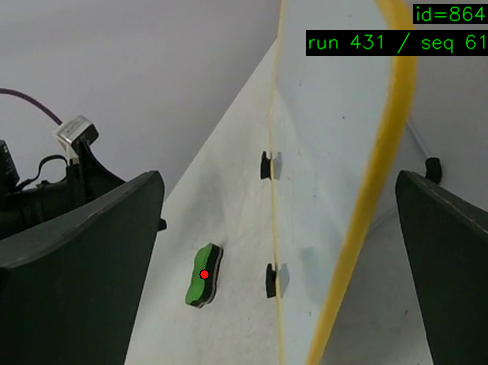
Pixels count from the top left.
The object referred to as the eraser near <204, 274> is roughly 74 millimetres long.
